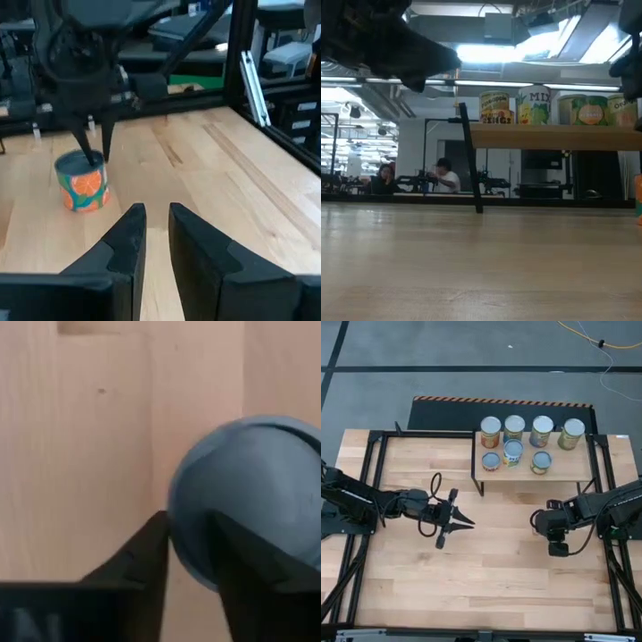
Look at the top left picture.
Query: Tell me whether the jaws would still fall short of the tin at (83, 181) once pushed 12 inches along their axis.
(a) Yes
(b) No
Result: b
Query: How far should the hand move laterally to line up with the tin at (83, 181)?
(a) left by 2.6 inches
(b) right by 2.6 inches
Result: a
